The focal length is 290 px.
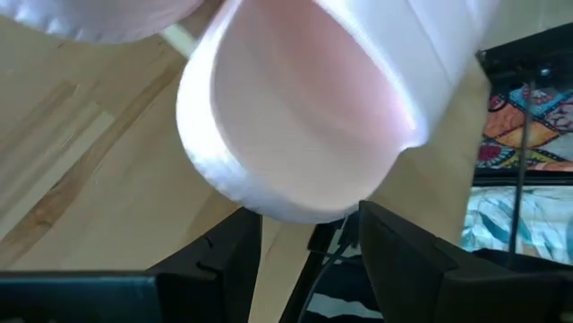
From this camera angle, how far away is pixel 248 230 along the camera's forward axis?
79 mm

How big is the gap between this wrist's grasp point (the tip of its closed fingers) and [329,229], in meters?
0.243

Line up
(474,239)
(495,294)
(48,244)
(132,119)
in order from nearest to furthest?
(495,294), (48,244), (132,119), (474,239)

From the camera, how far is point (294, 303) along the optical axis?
303mm

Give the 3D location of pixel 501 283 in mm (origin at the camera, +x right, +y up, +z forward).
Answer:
(33, -19, 45)

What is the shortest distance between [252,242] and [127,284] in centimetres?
5.2

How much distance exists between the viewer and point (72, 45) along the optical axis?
0.665 feet

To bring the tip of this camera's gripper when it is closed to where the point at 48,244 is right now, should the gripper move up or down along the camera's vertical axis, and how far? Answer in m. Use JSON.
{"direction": "down", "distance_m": 0.033}

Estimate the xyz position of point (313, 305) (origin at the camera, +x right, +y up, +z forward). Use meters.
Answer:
(0.027, -0.151, 0.308)

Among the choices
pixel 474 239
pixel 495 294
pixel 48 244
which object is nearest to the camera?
pixel 495 294

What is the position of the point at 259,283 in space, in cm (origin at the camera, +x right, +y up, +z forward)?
(-2.9, -11.6, 28.2)

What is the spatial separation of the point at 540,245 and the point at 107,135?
2094mm

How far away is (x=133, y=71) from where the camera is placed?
0.226 m

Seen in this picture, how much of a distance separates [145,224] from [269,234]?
0.119m

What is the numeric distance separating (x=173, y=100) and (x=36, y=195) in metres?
0.115

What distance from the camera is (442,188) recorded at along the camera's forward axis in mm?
214

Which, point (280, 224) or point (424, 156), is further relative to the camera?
point (280, 224)

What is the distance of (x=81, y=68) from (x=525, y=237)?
2135 mm

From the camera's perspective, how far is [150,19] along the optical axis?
0.321 feet

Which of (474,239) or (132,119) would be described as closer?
(132,119)

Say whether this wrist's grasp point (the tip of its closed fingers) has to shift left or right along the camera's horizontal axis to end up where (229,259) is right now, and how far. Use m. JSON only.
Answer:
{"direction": "left", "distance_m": 0.023}

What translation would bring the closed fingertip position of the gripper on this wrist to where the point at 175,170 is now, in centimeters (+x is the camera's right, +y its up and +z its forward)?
(-10.4, 1.4, 13.2)

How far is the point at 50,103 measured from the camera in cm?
19.3

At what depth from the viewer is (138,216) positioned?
0.725ft

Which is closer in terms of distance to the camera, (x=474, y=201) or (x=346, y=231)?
(x=346, y=231)

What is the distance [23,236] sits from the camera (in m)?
0.180

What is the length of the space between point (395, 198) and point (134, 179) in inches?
7.42
